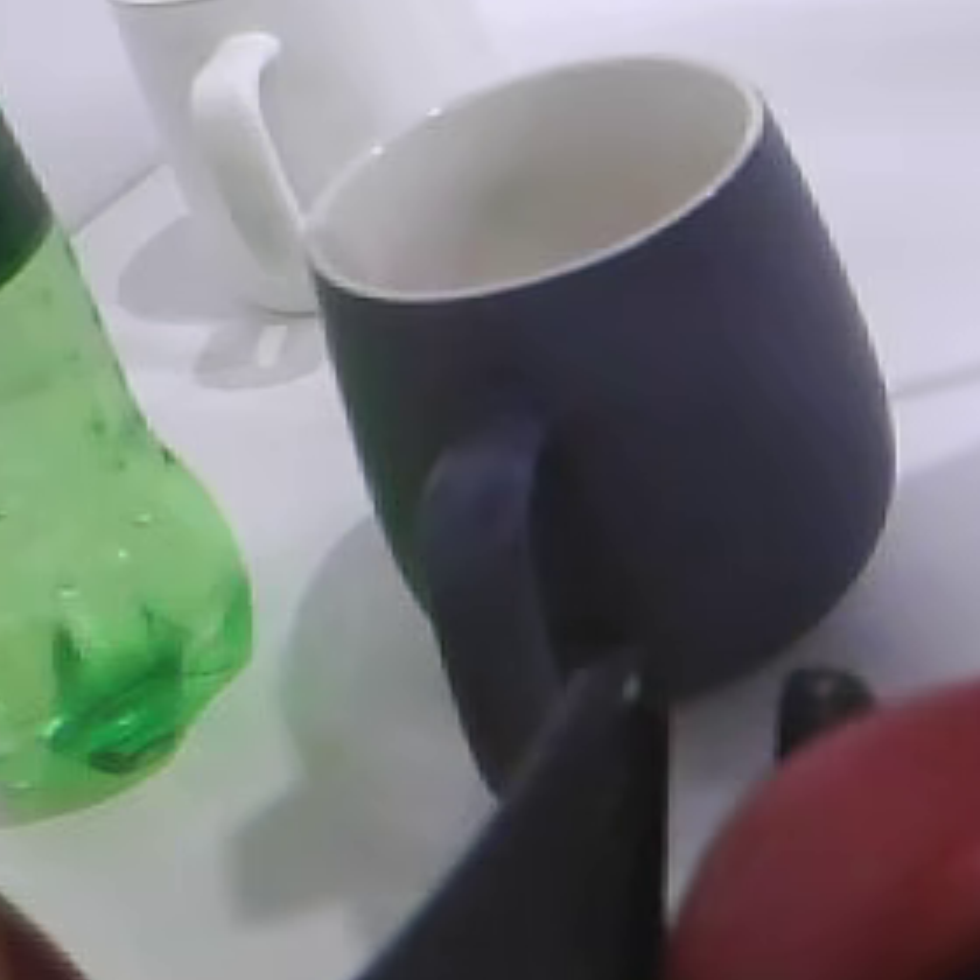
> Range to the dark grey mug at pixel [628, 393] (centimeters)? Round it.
25 centimeters
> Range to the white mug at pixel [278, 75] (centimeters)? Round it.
40 centimeters
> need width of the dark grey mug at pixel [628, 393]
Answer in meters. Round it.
0.09 meters
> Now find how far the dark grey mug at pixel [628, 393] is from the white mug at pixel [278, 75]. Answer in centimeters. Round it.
19 centimeters
